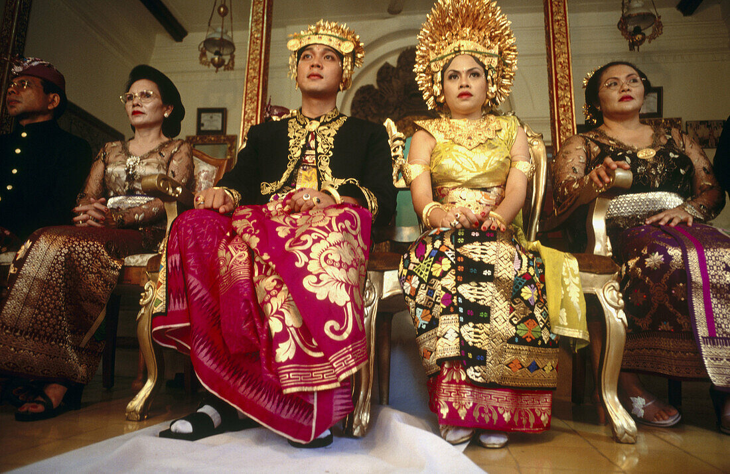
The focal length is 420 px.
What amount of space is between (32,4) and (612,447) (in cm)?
506

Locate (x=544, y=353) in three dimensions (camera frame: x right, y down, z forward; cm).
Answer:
(54, 35, 128)

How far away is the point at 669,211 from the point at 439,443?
53.6 inches

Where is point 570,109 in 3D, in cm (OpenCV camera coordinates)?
(138, -85, 284)

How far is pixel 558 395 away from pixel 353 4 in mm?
4098

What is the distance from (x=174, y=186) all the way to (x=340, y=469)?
1.18m

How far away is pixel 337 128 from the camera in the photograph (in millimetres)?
1926

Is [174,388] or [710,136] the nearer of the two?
[174,388]

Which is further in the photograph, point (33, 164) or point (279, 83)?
point (279, 83)

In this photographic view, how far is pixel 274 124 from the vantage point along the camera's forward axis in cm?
199

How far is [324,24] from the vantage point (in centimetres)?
200

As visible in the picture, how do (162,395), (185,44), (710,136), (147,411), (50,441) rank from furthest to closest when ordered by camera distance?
(185,44), (710,136), (162,395), (147,411), (50,441)

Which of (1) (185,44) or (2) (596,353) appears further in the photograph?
(1) (185,44)

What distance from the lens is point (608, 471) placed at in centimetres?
106

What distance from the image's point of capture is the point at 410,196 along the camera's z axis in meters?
2.33

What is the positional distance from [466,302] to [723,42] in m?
4.57

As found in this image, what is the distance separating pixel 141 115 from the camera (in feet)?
7.14

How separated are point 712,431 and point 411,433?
113 centimetres

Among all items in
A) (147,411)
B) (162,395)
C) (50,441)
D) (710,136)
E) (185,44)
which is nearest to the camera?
(50,441)

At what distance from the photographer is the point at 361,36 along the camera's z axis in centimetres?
445

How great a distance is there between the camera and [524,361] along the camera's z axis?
1253 millimetres

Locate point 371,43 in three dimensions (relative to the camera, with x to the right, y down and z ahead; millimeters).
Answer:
(67, -2055, 4496)

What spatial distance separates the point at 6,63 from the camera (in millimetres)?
3504
